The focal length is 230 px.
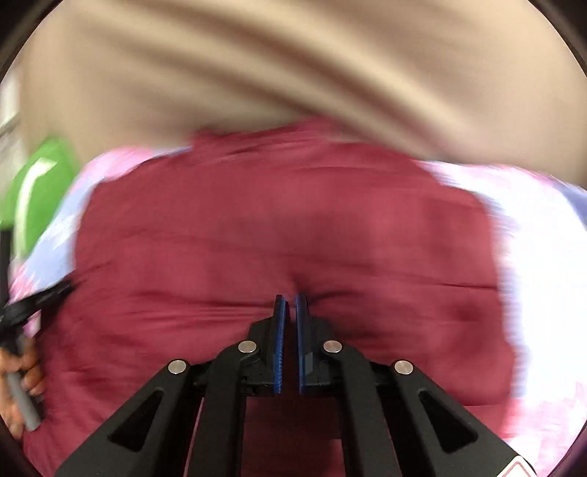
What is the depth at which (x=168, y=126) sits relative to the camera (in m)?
0.287

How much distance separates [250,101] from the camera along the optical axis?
24.1 centimetres

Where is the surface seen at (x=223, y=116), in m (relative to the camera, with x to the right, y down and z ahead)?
(-0.099, -0.180, 0.265)

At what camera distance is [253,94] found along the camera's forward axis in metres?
0.233

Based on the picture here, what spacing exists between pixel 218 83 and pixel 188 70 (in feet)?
0.171

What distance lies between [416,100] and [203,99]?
0.275 m

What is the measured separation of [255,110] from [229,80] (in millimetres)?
57

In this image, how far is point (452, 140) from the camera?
21.8 cm

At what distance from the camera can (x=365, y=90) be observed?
20.3 cm

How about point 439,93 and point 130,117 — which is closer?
point 439,93

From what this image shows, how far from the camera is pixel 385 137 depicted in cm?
24.8

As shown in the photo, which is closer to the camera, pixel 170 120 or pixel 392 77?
pixel 392 77

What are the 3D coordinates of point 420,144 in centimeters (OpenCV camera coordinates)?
(16.6, -13.3, 24.1)

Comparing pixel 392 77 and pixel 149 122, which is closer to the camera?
pixel 392 77

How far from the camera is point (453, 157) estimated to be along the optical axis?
0.778ft

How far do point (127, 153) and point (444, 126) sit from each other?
20.76 inches

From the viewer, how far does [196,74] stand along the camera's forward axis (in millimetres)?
212
